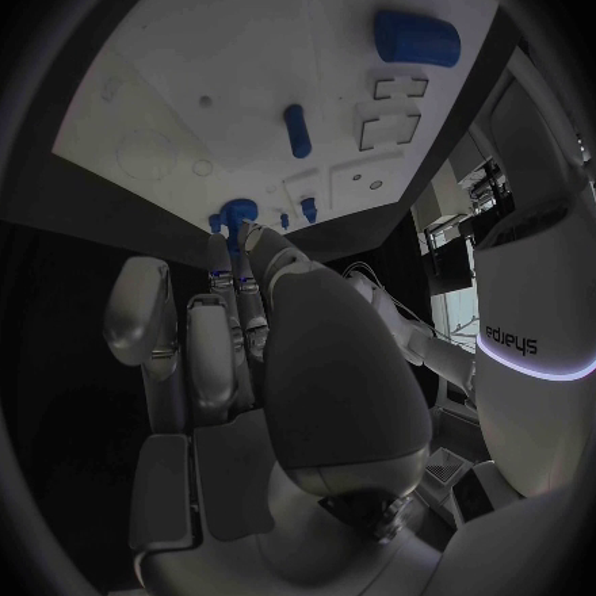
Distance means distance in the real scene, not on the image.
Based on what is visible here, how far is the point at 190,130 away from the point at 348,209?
30.5 cm

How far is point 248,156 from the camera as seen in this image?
0.165 m

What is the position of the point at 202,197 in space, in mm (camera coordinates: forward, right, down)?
(206, -125, -108)

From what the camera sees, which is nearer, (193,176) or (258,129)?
(258,129)

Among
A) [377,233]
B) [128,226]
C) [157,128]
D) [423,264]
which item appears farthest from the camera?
[423,264]

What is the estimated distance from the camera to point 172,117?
0.314ft

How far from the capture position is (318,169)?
0.723 feet

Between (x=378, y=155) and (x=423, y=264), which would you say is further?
(x=423, y=264)

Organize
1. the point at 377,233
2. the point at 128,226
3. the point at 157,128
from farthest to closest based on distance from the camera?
the point at 377,233 → the point at 128,226 → the point at 157,128

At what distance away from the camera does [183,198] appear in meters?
0.194

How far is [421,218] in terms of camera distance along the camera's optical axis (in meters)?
1.263

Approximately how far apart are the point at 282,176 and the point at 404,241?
1432 millimetres

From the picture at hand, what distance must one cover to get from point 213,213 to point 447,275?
1.725 meters

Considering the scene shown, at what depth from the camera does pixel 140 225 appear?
8.02 inches

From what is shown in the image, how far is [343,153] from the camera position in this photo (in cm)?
20.0

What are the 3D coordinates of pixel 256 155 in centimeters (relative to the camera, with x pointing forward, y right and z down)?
(16.7, -4.2, -12.1)

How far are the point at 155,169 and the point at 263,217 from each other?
0.627 ft

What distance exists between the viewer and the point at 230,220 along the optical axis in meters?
0.245

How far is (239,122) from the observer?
12.2cm

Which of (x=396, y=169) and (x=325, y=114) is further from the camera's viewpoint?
(x=396, y=169)

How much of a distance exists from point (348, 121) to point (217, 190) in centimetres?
17.0

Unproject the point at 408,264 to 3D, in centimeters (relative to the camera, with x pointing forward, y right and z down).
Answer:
(132.3, 89.7, -21.4)

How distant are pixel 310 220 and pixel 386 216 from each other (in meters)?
0.251
